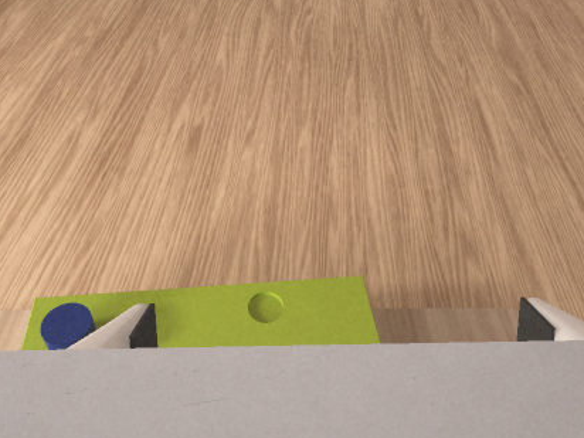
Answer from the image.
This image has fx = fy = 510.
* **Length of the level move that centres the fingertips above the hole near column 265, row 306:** 9.2 centimetres
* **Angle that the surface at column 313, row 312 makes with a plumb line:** 90 deg
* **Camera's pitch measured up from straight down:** 42 deg
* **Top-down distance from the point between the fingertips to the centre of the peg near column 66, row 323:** 13.2 centimetres
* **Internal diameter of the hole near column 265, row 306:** 2.1 centimetres
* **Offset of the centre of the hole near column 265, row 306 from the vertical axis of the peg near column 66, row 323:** 10.1 centimetres
